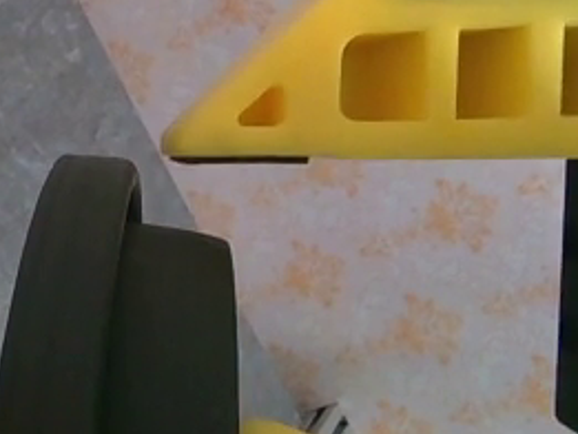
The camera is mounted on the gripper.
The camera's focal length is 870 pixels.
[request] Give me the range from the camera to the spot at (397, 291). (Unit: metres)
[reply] That's 0.692m.
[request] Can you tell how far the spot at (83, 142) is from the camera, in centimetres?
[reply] Estimated at 57.5cm.
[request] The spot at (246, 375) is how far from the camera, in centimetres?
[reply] It's 64.0cm away.
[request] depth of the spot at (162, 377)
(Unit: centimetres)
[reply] It's 8.1cm away.
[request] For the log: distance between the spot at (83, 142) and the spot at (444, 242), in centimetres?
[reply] Looks like 27.3cm.
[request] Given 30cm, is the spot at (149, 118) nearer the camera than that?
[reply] No
